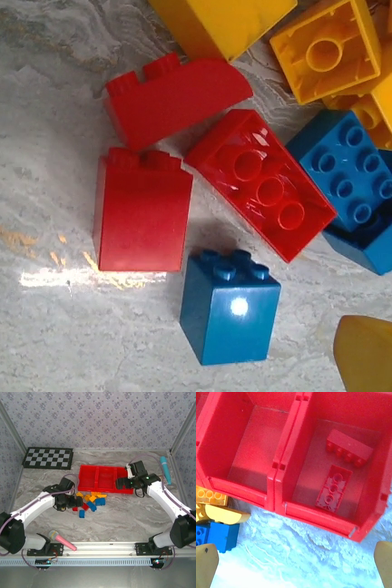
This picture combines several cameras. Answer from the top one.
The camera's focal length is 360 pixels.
- Determine the left-right offset of the red two-by-four @ (261, 182) from the fingertips. Report lengths in cm. A rough figure will do. Tell me briefly.
- I'd say 4 cm to the right.
- Measure the gap from the fingertips to the upright red brick @ (142, 211). Report lengths in cm. A rough figure will do. Tell me briefly.
- About 5 cm from the upright red brick @ (142, 211).
- Do the fingers need to come up or go down in the wrist cam's view to aim at the red two-by-four @ (261, 182)? Tell me briefly.
- It has to go up to point at the red two-by-four @ (261, 182).
- Where does the blue brick @ (230, 305) sit, left or right, with respect to the gripper? Tell me briefly.
- Going by the photo, right.
- How far forward of the tool tip is the red two-by-four @ (261, 182), along the tool axis? Report lengths in cm. A rough figure will do. Tell me briefly.
- 7 cm in the pointing direction.
- How far must you still advance to be level with the blue brick @ (230, 305)? Report lengths in cm. A rough figure will do. Tell me briefly.
- Approximately 5 cm.
